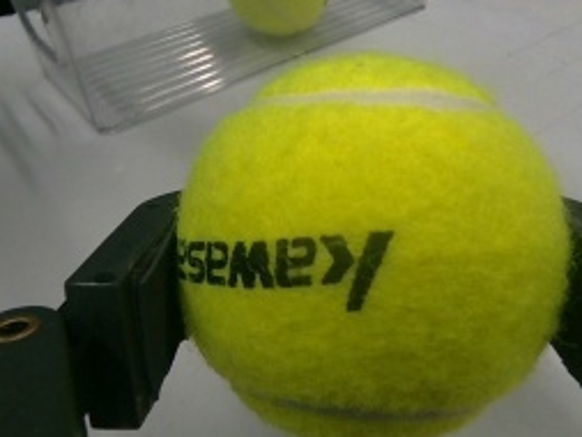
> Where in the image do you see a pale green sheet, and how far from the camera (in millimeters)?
no pale green sheet in this image
